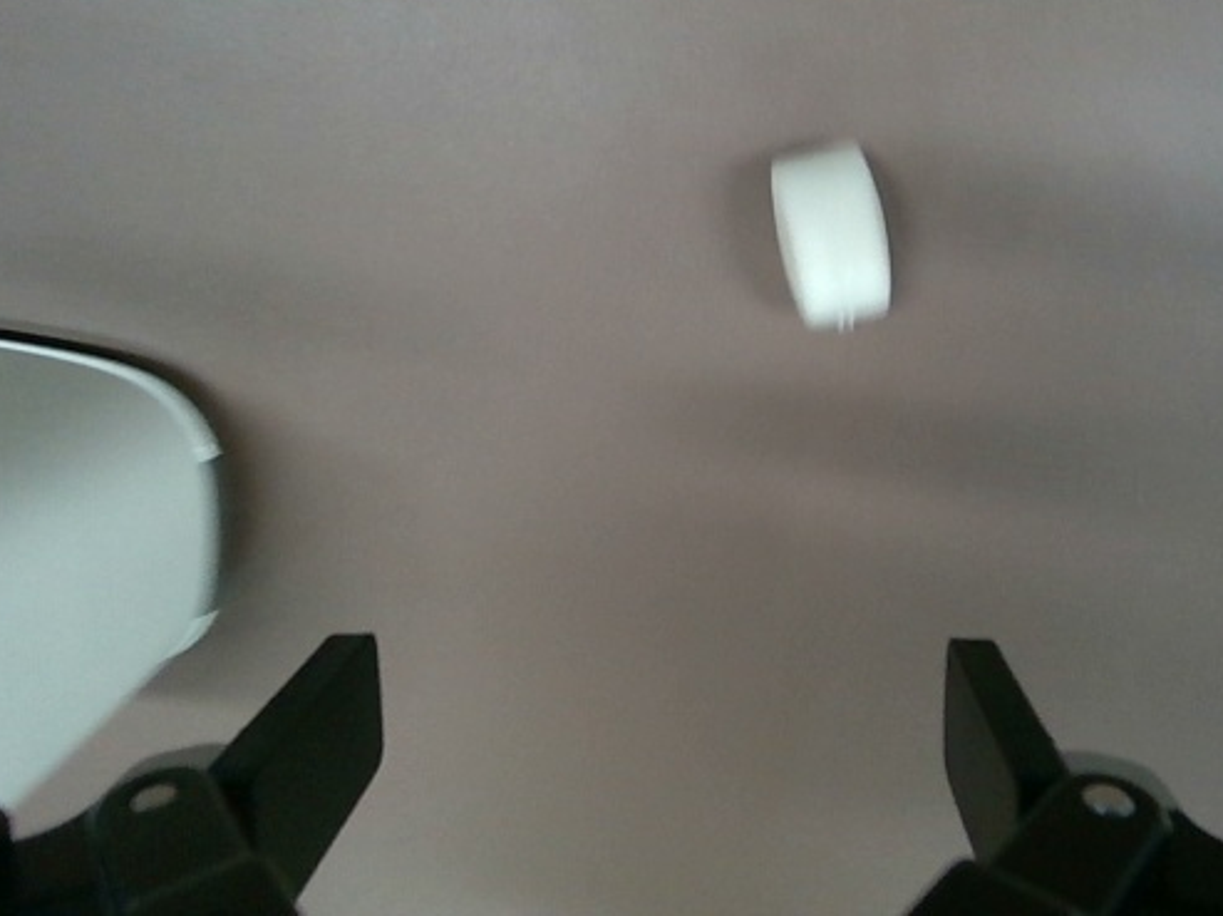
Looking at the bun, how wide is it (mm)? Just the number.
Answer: 39
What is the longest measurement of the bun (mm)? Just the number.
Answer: 68
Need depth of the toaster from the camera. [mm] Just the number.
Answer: 318
